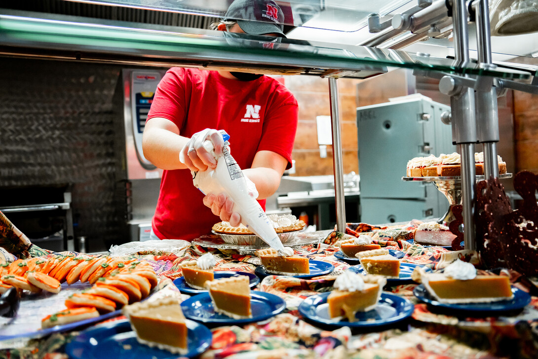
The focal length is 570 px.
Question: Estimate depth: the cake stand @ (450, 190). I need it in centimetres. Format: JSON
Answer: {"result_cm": 147.2}

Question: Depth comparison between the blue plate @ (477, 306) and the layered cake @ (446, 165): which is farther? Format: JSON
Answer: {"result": "layered cake"}

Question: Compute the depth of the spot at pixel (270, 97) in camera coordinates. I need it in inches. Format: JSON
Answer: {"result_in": 69.6}

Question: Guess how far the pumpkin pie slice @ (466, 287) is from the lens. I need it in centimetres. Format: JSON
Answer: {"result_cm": 89.5}

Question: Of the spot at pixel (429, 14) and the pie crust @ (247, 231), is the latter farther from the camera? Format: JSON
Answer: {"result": true}

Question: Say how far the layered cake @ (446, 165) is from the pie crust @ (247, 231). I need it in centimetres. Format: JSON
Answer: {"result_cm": 61.9}

